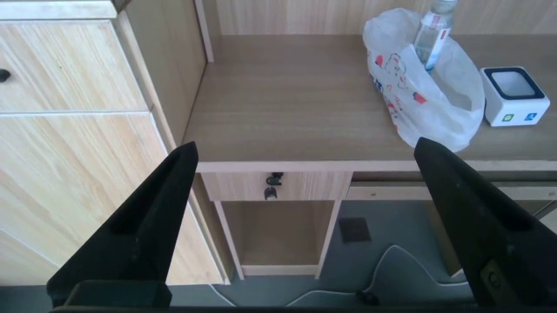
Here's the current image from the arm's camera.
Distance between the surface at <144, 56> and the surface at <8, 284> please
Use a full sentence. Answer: The 3D distance between the surface at <144, 56> and the surface at <8, 284> comes to 1304 millimetres.
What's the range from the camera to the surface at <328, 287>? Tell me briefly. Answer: The scene depth at the surface at <328, 287> is 1052 millimetres.
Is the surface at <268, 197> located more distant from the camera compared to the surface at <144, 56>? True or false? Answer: True
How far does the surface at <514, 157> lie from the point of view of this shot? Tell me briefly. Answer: The scene depth at the surface at <514, 157> is 505 millimetres.
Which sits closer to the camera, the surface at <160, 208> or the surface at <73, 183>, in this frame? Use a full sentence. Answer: Checking the surface at <160, 208> against the surface at <73, 183>, the one with less depth is the surface at <160, 208>.
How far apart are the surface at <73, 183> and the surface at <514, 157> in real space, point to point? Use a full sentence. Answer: The direct distance between the surface at <73, 183> and the surface at <514, 157> works out to 840 millimetres.
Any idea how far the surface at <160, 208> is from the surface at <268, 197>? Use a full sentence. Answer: The distance from the surface at <160, 208> to the surface at <268, 197> is 484 millimetres.
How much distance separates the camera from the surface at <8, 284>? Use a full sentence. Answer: The surface at <8, 284> has a depth from the camera of 1105 millimetres.
